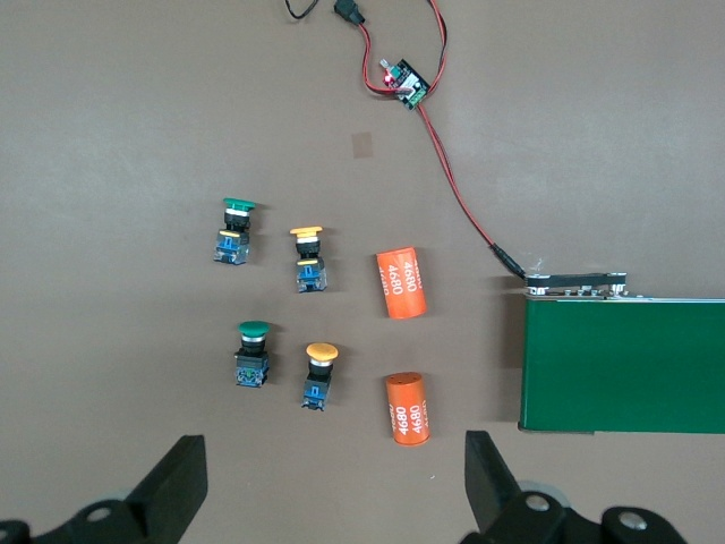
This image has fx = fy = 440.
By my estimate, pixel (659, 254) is 52.8 cm from the camera.
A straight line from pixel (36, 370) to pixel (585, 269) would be 73.0 cm long.
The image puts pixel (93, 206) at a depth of 55.9 cm.
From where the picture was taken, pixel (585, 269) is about 53.6 cm away.
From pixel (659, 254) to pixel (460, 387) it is 29.2 cm.
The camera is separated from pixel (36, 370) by 59.0 cm.
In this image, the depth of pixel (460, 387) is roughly 56.5 cm.
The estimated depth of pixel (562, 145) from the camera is 51.9 cm.
